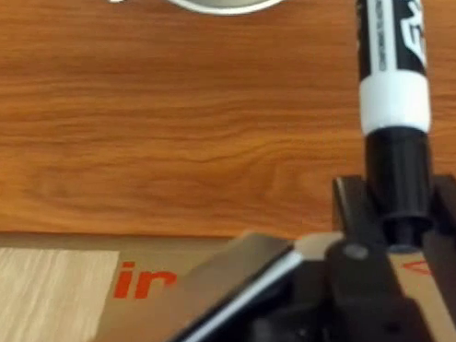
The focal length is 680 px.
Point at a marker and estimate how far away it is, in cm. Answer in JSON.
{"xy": [391, 43], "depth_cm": 16.9}
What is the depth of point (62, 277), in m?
0.38
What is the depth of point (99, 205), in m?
0.39
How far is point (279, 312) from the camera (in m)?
0.11
